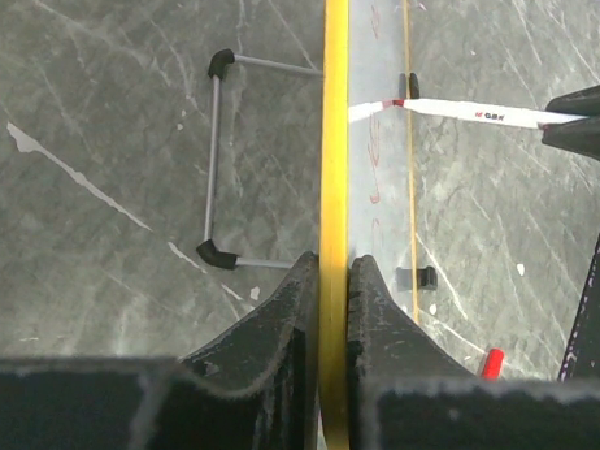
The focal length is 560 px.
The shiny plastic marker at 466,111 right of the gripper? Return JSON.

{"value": true}

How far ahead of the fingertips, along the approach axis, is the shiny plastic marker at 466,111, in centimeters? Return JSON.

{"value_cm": 14.4}

